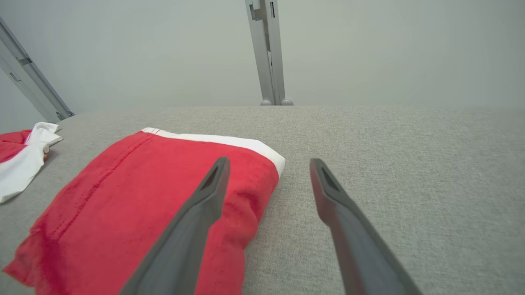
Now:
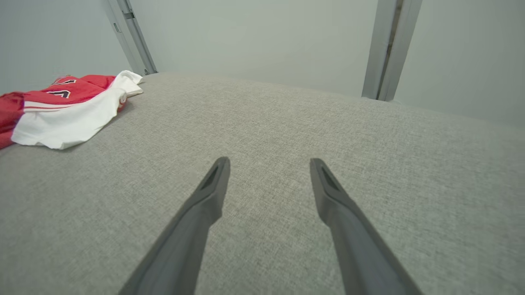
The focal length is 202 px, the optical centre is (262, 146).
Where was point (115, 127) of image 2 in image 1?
[46, 173]
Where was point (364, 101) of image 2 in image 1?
[239, 110]
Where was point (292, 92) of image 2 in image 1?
[191, 113]
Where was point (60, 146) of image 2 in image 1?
[1, 200]
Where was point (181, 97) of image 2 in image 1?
[99, 136]
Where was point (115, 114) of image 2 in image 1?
[42, 163]
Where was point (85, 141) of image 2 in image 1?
[22, 191]
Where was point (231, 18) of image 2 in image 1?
[136, 52]
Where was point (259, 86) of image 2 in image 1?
[165, 113]
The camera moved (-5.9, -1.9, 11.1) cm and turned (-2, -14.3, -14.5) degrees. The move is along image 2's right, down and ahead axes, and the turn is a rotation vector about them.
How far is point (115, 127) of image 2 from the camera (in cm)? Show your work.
Match in image 1: (46, 173)
Lens distortion: too large to triangulate
Estimated depth ~ 24.9 cm
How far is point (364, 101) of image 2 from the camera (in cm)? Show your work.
Match in image 1: (239, 110)
Lens distortion: small
With the camera's turn undone = (239, 110) rotated by (2, 14.3, 14.5) degrees = (300, 104)
Parallax in x = 300 - 364 = -64 px
Pixels from centre = 300 - 262 = 38 px
Depth = (focal length * move right - pixels from centre * move ahead) / parallax = (202 * (-5.9) - 38 * 11.1) / (-64) = (-1191.8 - 421.8) / (-64) = -1613.6 / (-64) = 25.2 cm
